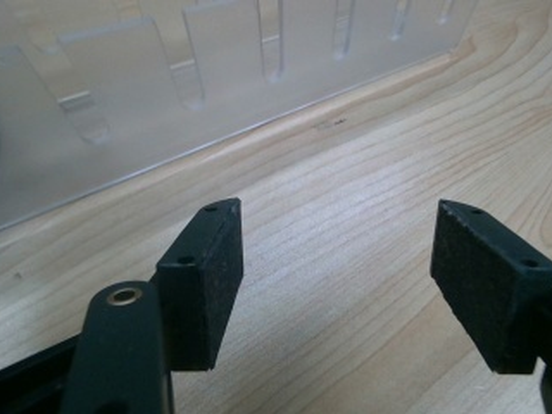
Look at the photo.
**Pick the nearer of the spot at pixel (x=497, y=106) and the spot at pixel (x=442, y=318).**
spot at pixel (x=442, y=318)

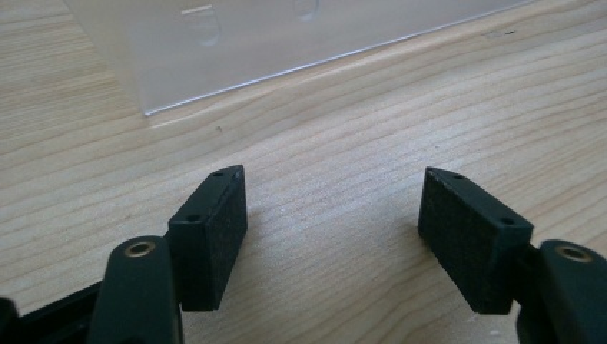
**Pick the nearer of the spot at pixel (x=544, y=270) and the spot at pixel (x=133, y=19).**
spot at pixel (x=544, y=270)

